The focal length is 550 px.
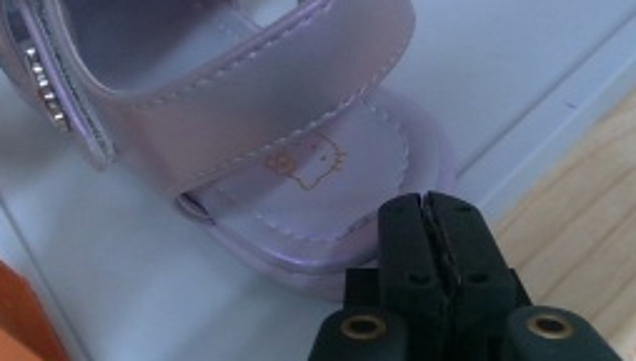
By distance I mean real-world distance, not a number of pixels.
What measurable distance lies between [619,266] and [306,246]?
0.231 feet

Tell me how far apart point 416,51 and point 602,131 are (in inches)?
2.13

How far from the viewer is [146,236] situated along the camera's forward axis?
0.475ft

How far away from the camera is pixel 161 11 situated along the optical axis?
18.8 cm

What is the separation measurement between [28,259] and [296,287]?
0.08 m

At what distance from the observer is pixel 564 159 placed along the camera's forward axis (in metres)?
0.13

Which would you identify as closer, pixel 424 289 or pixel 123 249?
pixel 424 289

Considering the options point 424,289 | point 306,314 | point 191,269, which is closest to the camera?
point 424,289

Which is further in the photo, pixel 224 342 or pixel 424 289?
pixel 224 342

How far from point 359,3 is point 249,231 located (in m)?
0.06

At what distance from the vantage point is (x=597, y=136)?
0.13 metres

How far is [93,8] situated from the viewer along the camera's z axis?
0.636 ft

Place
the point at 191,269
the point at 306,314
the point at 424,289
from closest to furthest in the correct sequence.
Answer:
the point at 424,289 < the point at 306,314 < the point at 191,269

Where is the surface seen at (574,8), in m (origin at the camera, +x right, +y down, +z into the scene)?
(0.071, -0.047, 0.146)

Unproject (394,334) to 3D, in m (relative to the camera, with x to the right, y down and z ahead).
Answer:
(0.010, 0.020, 0.068)

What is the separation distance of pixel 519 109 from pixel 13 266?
137 mm

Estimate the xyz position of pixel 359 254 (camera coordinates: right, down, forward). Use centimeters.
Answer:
(0.8, 1.4, 10.1)

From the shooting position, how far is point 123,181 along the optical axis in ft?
0.51

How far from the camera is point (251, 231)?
0.414 feet

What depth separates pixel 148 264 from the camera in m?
0.14

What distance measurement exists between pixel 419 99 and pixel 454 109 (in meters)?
0.01

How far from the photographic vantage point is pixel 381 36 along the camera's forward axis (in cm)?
8.9

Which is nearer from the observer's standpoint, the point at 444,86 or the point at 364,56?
the point at 364,56
